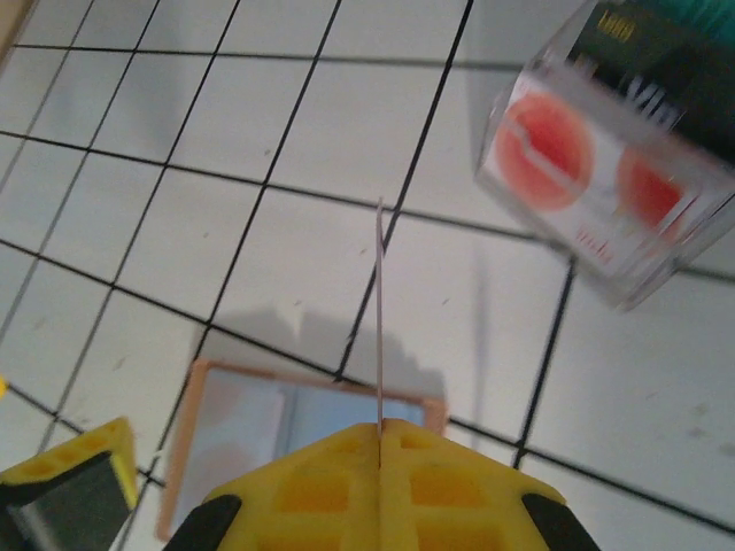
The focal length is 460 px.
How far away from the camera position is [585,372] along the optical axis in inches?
8.17

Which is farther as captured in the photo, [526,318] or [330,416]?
[330,416]

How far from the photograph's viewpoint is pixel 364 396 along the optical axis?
0.243 metres

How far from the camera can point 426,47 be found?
28.9 centimetres

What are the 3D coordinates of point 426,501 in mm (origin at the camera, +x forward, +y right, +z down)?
(71, 9, 35)

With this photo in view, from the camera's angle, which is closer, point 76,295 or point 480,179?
point 480,179

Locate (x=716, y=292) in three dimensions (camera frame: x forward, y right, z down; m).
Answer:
(0.197, 0.153, 0.005)

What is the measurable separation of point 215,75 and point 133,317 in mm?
198

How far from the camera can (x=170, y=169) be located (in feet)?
1.140

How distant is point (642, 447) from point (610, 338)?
4.8 cm

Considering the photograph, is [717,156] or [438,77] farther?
[438,77]

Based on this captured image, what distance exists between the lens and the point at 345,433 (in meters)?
0.084

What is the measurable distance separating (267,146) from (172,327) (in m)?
0.140

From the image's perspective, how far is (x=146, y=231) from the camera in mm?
339

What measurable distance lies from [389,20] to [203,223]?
19.0 centimetres

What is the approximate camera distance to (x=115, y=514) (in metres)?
0.197

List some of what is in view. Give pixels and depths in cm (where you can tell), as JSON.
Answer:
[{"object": "thin card", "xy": [379, 311]}, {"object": "white tiled counter", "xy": [287, 126], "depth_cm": 31.5}]

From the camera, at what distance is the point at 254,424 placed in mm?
262
